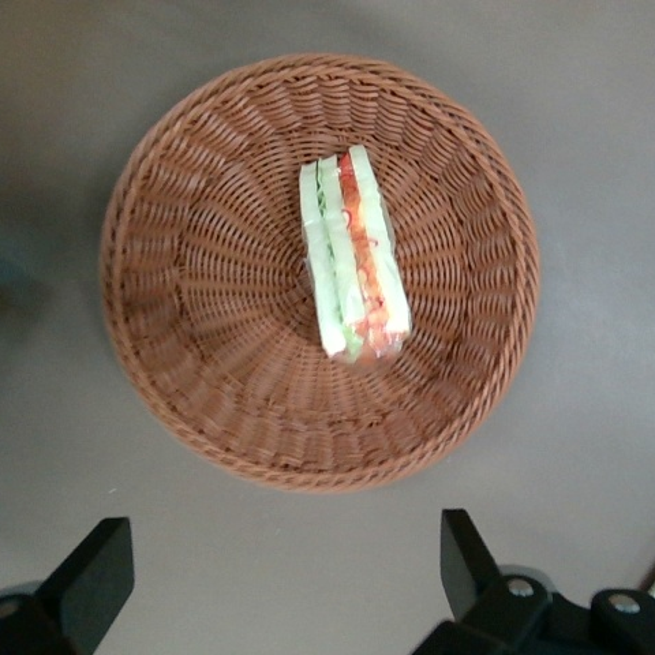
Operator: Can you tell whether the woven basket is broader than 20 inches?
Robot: no
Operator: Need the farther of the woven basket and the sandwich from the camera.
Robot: the woven basket
